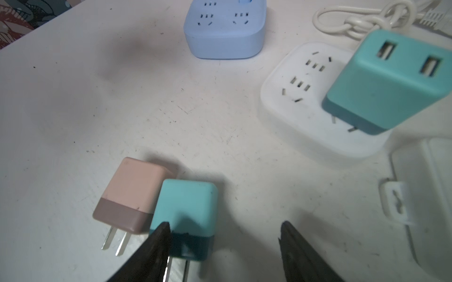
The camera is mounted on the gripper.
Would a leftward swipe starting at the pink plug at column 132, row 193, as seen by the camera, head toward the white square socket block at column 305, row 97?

no

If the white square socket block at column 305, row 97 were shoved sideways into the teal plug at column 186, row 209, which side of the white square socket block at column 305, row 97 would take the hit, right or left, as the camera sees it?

left

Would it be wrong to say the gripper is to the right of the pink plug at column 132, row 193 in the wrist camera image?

no

